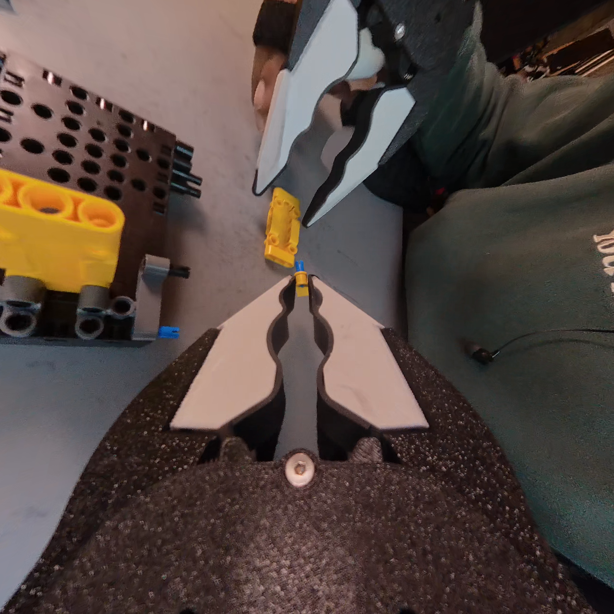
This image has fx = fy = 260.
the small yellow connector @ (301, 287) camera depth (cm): 14.6
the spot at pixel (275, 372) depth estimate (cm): 7.9
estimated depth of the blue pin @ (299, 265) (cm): 15.0
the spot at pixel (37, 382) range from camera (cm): 9.9
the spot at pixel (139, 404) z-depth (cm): 6.9
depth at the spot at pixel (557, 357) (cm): 19.0
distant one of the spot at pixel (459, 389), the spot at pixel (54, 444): spot at pixel (459, 389)
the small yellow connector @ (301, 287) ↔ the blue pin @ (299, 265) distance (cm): 1.4
